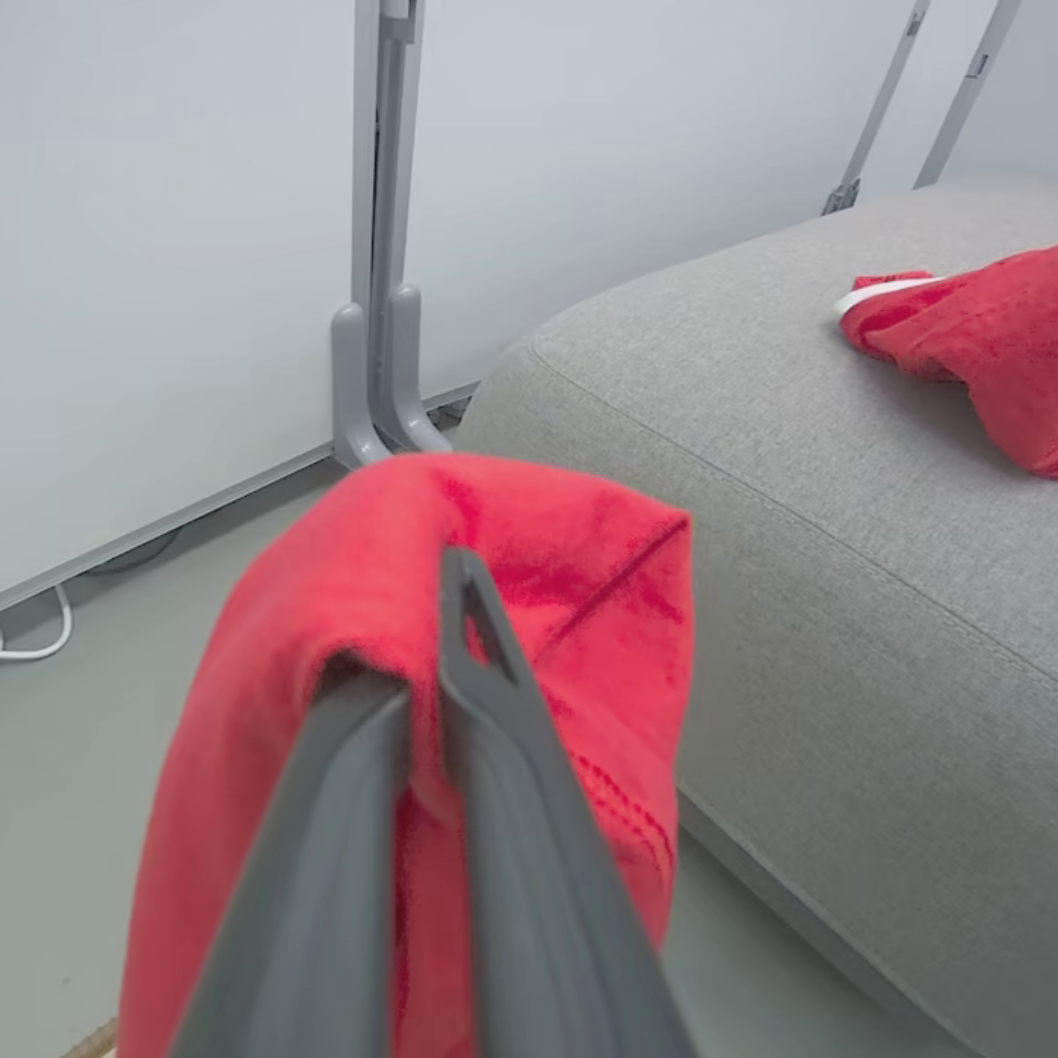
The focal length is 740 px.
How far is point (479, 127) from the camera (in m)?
0.75
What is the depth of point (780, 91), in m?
1.08
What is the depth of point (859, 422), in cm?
43.1
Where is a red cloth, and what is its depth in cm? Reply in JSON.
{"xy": [1025, 330], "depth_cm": 35.9}
